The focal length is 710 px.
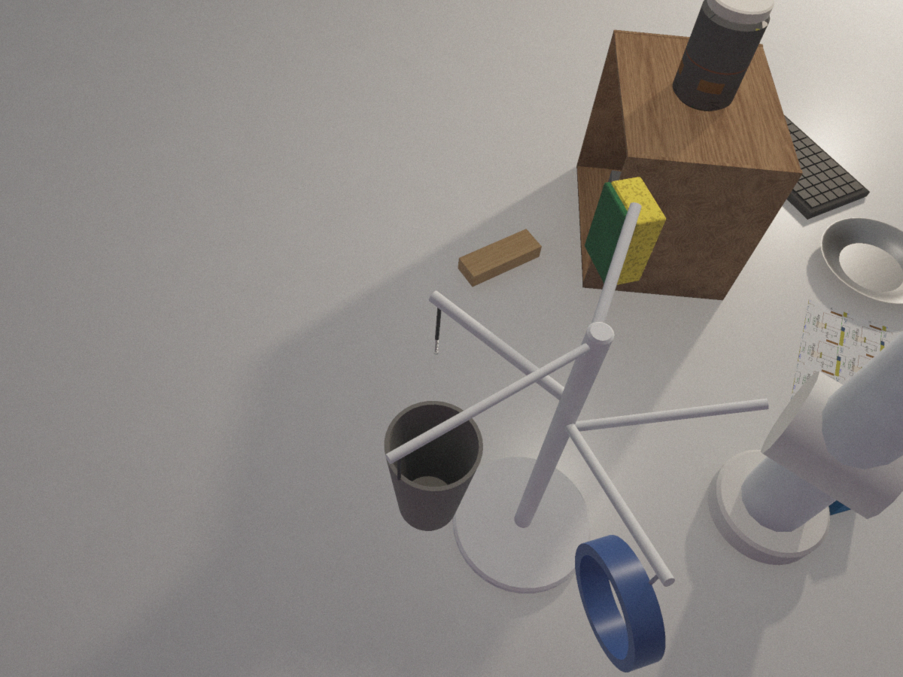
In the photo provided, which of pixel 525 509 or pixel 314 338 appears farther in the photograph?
pixel 314 338

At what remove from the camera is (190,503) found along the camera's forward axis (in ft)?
2.625

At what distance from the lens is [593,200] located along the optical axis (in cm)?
110.6

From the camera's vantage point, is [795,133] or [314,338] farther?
[795,133]

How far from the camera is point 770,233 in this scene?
109.8 cm

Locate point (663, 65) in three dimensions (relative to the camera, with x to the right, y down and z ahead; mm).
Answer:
(274, -352, 917)

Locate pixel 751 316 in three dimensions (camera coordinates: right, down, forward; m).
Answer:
(0.424, -0.031, 1.003)

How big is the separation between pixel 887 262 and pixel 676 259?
1.242 ft

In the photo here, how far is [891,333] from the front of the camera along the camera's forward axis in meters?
1.001

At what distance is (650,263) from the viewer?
961mm

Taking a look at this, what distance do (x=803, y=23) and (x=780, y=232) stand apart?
61.4 centimetres

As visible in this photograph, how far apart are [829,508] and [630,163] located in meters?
0.468

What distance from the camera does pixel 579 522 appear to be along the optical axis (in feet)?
2.631

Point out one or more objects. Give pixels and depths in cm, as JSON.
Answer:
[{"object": "sponge", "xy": [613, 224], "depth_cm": 63.7}, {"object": "plate", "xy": [866, 256], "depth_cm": 107.7}]

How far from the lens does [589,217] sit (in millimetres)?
1085

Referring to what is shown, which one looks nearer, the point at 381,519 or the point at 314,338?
the point at 381,519

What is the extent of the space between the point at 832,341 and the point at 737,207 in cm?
27.3

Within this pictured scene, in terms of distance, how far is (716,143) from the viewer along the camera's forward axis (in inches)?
32.97
